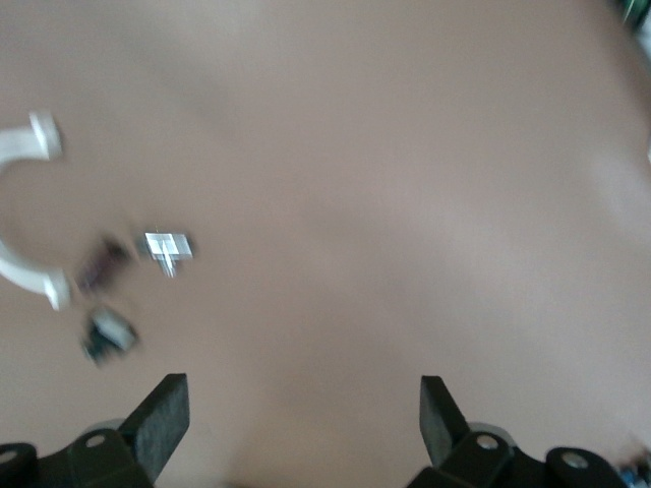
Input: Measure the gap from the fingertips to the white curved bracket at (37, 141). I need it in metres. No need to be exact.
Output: approx. 0.41 metres
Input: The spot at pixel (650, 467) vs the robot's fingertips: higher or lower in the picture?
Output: lower
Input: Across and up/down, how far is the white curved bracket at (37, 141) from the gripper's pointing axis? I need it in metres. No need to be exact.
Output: 0.29 metres to the left, 0.15 metres up
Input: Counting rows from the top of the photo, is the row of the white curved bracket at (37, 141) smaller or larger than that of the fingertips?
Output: smaller
